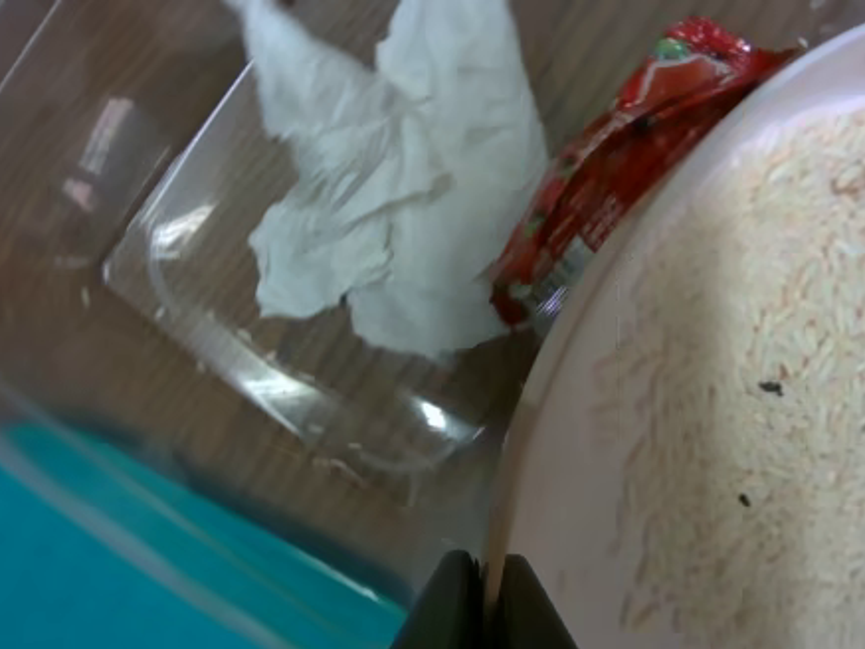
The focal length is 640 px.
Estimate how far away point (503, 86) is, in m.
0.219
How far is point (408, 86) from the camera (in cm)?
20.9
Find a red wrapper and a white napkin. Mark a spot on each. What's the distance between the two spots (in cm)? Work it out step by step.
Red wrapper: pixel (701, 70), depth ~ 22.6 cm
White napkin: pixel (416, 139), depth ~ 20.9 cm
Gap across the image ~ 10.3 cm
Depth gap = 22.6 - 20.9 = 1.7 cm
Distance = sqrt(gap across the image**2 + depth gap**2) = sqrt(10.3**2 + 1.7**2) = 10.4 cm
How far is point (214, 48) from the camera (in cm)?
23.9
